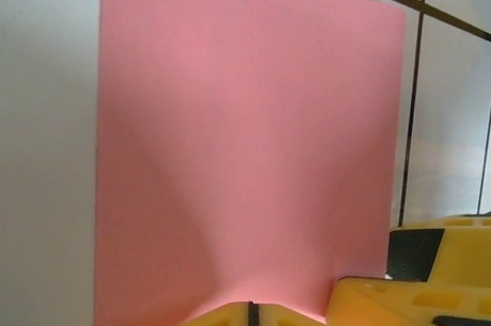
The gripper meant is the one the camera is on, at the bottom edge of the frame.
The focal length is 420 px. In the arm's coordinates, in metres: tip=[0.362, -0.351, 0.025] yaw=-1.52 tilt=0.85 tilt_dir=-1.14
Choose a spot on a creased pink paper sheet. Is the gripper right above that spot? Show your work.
Creased pink paper sheet: at (248, 94)
Where the gripper would land: (213, 304)
Error right in the picture ≈ 0.011 m
Error up in the picture ≈ 0.051 m
Picture right, in the arm's axes = (cos(yaw), sin(yaw)) = (cos(-1.52), sin(-1.52)) = (0.051, -0.999)
Picture up, in the arm's axes = (-sin(yaw), cos(yaw)) = (0.999, 0.051)
Move = error right · picture right + error up · picture up = 0.011 · (0.051, -0.999) + 0.051 · (0.999, 0.051) = (0.052, -0.008) m
Target = tip + move = (0.362, -0.351) + (0.052, -0.008) = (0.414, -0.359) m
Distance to move = √(0.052² + (-0.008)²) = 0.053 m
Lined up (within 0.02 m)? 0.053 ≥ 0.02, so no
